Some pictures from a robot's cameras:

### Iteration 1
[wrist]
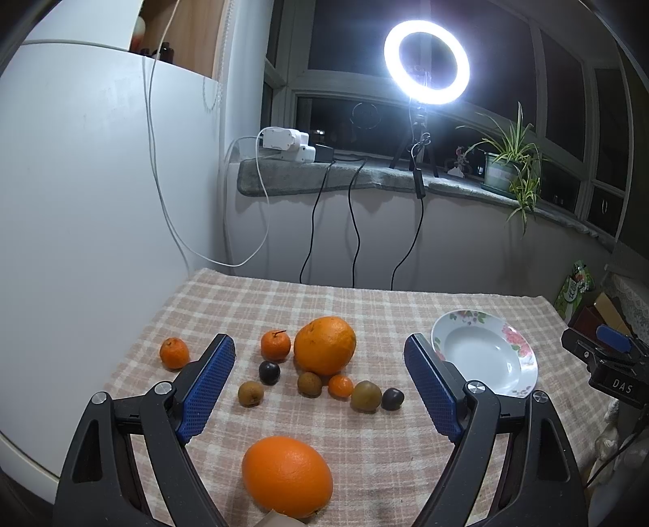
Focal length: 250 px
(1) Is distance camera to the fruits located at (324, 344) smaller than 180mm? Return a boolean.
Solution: false

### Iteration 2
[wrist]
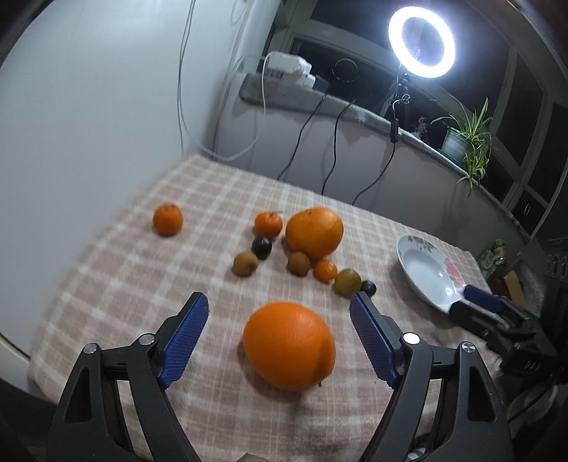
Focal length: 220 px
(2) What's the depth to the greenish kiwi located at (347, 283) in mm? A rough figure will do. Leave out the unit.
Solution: 238
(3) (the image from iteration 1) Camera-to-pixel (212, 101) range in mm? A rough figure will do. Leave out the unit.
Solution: 406
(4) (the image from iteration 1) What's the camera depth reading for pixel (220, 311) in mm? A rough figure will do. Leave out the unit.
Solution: 361

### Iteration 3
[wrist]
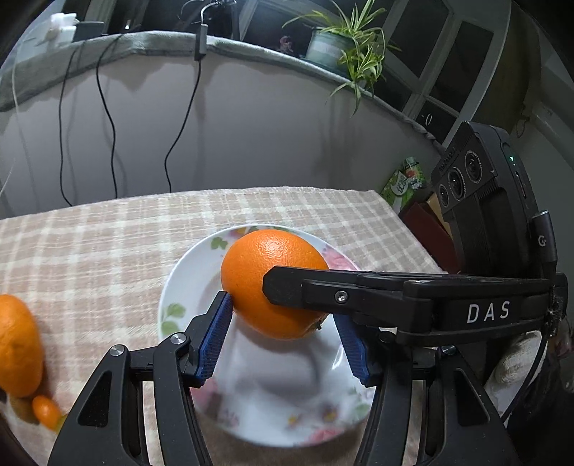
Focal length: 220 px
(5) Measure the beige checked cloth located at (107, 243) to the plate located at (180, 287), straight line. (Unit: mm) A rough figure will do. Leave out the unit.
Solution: 103
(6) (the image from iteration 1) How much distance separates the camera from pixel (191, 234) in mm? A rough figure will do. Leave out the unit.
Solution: 441
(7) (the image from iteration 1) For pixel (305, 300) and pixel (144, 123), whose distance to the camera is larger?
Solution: pixel (305, 300)
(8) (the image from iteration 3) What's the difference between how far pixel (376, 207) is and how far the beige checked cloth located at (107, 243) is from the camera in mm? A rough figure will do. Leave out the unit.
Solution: 232
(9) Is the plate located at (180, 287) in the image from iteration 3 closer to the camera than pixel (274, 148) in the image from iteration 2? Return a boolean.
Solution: true
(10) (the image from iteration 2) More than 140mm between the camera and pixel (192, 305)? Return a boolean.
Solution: false
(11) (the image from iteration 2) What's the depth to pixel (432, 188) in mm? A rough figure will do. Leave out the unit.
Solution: 566
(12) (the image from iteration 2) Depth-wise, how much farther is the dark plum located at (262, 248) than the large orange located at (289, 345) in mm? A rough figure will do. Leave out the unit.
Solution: 127
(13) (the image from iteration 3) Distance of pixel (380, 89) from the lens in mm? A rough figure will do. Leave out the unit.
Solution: 1278
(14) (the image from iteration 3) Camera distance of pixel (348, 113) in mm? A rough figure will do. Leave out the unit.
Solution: 465
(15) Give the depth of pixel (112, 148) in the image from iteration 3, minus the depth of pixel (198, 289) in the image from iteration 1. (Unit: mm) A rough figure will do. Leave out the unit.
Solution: -135
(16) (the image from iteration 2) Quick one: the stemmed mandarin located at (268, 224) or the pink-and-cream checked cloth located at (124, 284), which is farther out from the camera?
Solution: stemmed mandarin
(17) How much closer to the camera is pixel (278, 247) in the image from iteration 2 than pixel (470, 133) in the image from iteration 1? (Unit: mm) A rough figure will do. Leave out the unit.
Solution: 767
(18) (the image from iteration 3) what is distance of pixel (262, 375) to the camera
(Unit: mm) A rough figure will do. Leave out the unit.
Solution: 133
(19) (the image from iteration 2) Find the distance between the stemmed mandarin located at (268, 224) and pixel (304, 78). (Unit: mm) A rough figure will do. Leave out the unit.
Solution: 420
